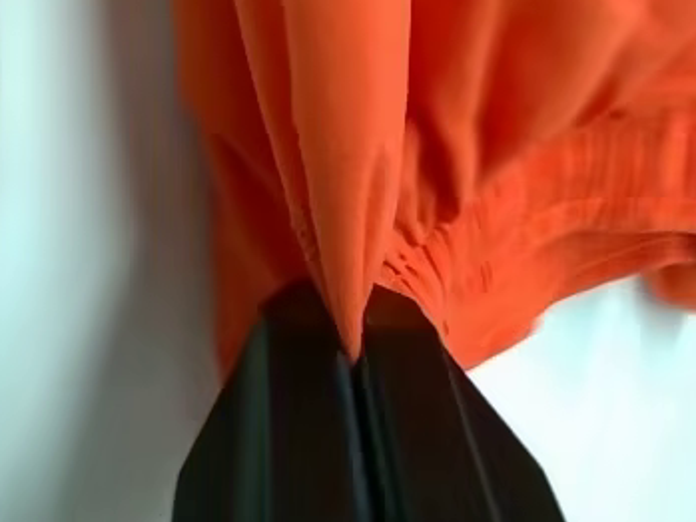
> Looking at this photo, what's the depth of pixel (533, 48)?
10.2cm
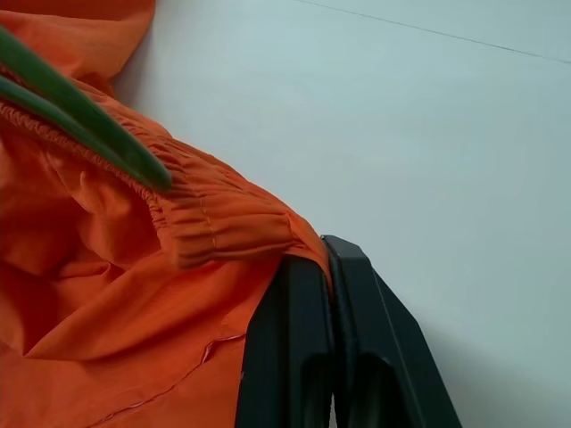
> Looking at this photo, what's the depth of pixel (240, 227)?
7.4cm
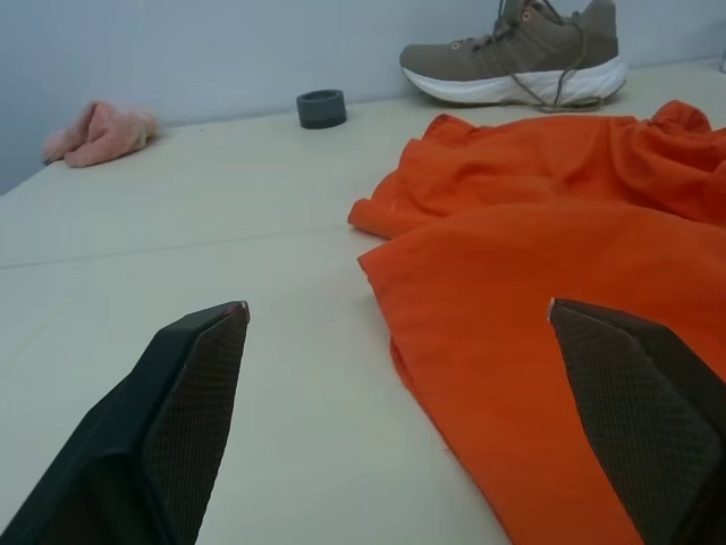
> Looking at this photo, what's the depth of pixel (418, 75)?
58.1cm
